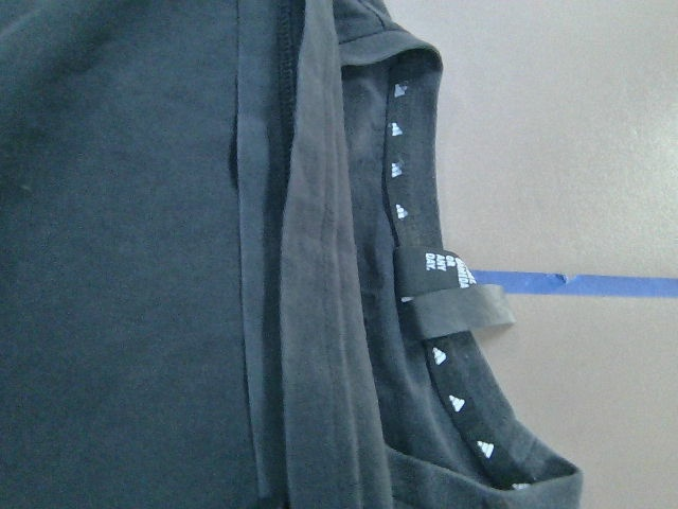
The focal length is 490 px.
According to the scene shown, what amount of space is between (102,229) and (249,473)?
89mm

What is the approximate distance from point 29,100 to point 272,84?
0.275 ft

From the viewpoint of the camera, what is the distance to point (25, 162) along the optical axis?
15.2cm

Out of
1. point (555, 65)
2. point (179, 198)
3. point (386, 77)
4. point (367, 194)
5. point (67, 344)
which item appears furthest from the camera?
point (555, 65)

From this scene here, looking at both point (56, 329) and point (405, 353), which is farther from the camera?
point (405, 353)

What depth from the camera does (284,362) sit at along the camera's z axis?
15.3 centimetres

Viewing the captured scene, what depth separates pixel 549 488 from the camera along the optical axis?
17.1 centimetres

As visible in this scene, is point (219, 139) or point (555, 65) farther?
point (555, 65)

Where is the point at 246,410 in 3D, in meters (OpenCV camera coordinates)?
(-0.029, 0.049, 0.153)

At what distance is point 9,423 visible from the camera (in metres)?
0.134

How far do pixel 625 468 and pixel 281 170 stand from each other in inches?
7.34

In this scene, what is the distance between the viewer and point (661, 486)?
0.207 metres

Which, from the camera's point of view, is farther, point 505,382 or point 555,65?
point 555,65

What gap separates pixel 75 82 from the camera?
0.164 meters

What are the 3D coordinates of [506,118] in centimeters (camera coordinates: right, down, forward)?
(8.3, -6.7, 24.5)

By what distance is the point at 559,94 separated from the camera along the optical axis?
0.264 metres

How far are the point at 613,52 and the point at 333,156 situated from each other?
21.7 centimetres

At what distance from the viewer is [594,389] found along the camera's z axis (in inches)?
8.29

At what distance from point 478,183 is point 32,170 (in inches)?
6.90

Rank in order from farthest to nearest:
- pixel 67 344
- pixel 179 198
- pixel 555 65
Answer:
pixel 555 65
pixel 179 198
pixel 67 344

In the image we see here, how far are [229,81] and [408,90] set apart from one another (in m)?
0.081

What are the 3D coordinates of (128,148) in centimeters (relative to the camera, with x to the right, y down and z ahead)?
(-7.1, -3.5, 16.5)

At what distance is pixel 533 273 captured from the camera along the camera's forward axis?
0.219 m
